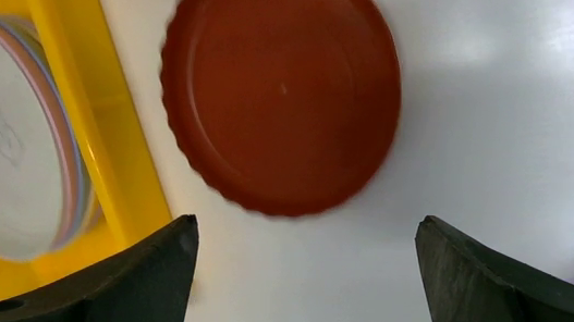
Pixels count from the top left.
Left/right direction to push the dark red plate seen at column 281, row 86 to the round cream plastic plate seen at column 10, row 184: left.
Toward the dark red plate seen at column 281, row 86, the round cream plastic plate seen at column 10, row 184 must move in the image in this vertical direction: up.
